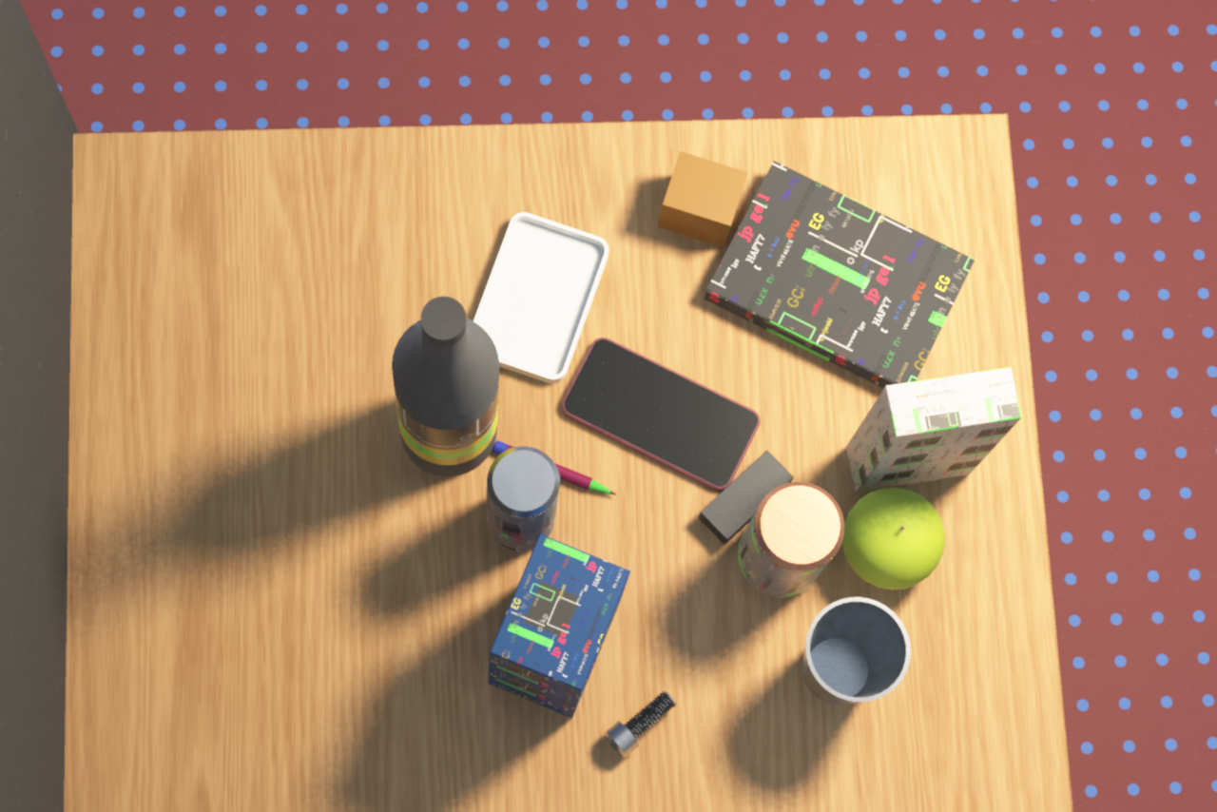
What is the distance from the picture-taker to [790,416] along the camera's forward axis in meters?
1.834

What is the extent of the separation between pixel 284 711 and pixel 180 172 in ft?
1.450

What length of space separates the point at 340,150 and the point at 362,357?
175 millimetres

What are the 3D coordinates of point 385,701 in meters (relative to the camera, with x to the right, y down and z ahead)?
(-0.169, 0.224, 1.759)

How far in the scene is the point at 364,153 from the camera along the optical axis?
187.0 cm

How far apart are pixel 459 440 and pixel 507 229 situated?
23.4 cm

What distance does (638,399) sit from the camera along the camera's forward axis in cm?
182.2

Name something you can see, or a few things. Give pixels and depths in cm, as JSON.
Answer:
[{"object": "can", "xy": [521, 497], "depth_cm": 166.8}, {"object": "bolt", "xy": [638, 725], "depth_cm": 174.6}]

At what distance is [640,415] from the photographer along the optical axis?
1.819m

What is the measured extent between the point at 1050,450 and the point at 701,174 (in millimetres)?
885

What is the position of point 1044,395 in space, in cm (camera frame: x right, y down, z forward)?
(48.6, -1.2, 258.6)

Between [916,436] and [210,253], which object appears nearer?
[916,436]

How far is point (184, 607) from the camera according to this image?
1769mm

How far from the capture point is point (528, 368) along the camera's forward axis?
1.818 metres

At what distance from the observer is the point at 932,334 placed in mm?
1832

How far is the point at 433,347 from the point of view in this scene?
60.90 inches
